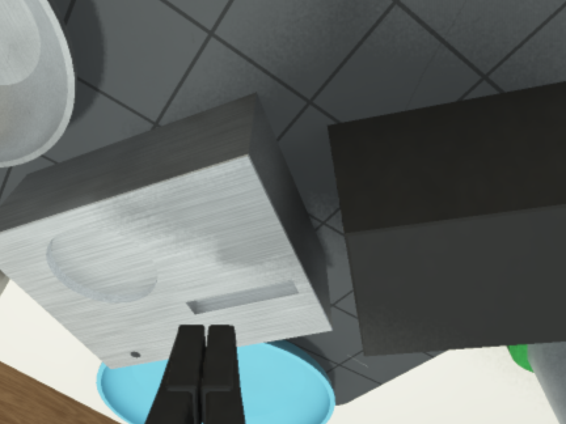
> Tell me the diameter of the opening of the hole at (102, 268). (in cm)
approximately 5.0 cm
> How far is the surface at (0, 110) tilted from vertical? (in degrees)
approximately 49 degrees
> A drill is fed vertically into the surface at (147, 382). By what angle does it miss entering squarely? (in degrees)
approximately 1 degree
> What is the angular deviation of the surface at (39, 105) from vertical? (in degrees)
approximately 46 degrees
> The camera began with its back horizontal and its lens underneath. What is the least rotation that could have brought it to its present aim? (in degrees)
approximately 40 degrees
